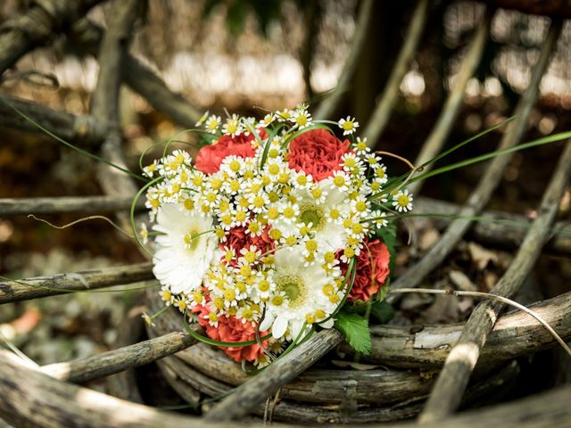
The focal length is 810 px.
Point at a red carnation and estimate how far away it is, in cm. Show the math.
Pixel: (232, 334)
Edges: (193, 308), (262, 354)
Span in pixels = √((262 − 193)² + (354 − 308)²) = 83 px
Physical span ≈ 7.6 cm
Depth = focal length × physical span ÷ span in pixels = 810 × 7.6 ÷ 83 = 74.2 cm
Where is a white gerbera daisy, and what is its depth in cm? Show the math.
Pixel: (298, 293)
Edges: (288, 334), (302, 246)
Span in pixels = √((302 − 288)² + (334 − 246)²) = 89 px
Physical span ≈ 7.9 cm
Depth = focal length × physical span ÷ span in pixels = 810 × 7.9 ÷ 89 = 71.9 cm
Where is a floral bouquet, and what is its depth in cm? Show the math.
Pixel: (274, 233)
Edges: (153, 246), (410, 209)
Span in pixels = √((410 − 153)² + (246 − 209)²) = 260 px
Physical span ≈ 23.1 cm
Depth = focal length × physical span ÷ span in pixels = 810 × 23.1 ÷ 260 = 72.0 cm
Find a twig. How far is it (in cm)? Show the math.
Pixel: (488, 174)
Edges: (392, 302), (560, 24)
Span in pixels = √((560 − 392)² + (302 − 24)²) = 325 px
Physical span ≈ 41.5 cm
Depth = focal length × physical span ÷ span in pixels = 810 × 41.5 ÷ 325 = 103.4 cm
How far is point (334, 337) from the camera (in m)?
0.721
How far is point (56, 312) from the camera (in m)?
1.371
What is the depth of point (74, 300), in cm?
137.8
